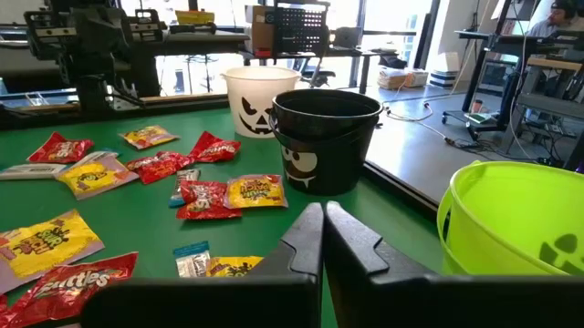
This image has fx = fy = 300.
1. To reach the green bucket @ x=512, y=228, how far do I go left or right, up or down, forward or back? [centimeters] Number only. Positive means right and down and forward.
(18.0, 8.9, 13.0)
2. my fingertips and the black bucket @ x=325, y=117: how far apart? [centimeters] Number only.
25.0
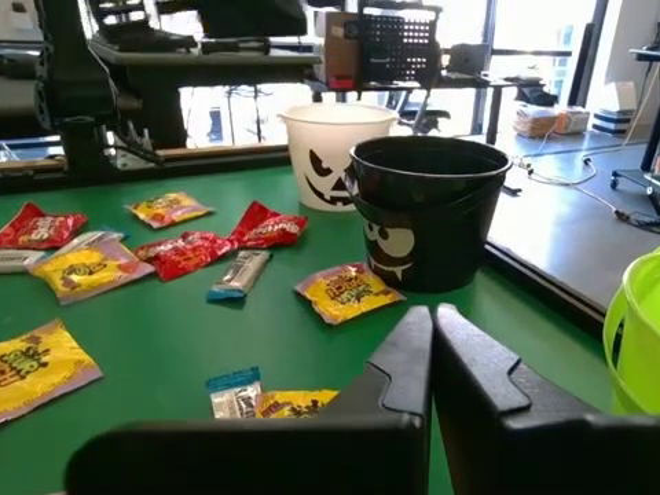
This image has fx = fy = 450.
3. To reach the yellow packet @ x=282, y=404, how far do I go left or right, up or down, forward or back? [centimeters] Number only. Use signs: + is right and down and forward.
(-7.8, 12.7, 12.4)
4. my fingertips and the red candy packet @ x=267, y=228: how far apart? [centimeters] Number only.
41.5
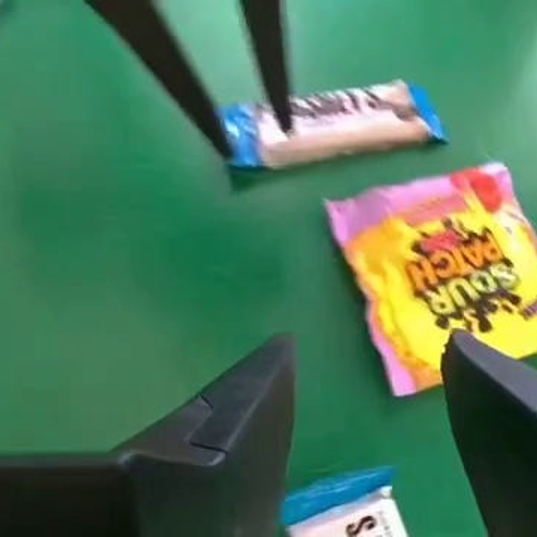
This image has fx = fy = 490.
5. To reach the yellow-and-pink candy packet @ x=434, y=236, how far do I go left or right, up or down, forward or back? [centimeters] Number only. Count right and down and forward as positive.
(2.7, -0.6, 6.9)
